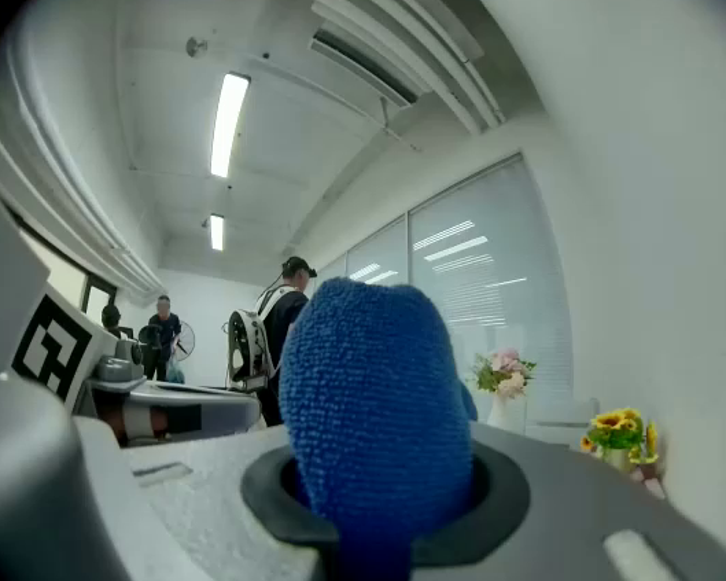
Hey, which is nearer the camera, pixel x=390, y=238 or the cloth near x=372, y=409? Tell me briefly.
The cloth near x=372, y=409 is in front.
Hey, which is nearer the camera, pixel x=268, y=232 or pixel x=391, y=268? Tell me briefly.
Pixel x=391, y=268 is in front.
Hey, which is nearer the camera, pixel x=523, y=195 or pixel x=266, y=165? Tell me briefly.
Pixel x=523, y=195 is in front.
